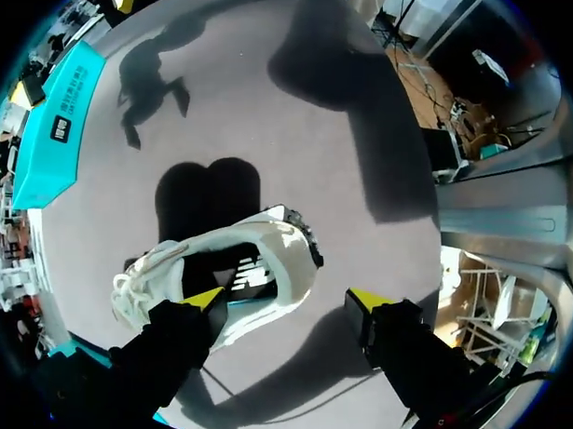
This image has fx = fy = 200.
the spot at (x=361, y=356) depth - 23 centimeters
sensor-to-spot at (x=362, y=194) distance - 23 centimeters
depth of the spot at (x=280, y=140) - 23 centimeters
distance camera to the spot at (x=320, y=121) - 23 centimeters
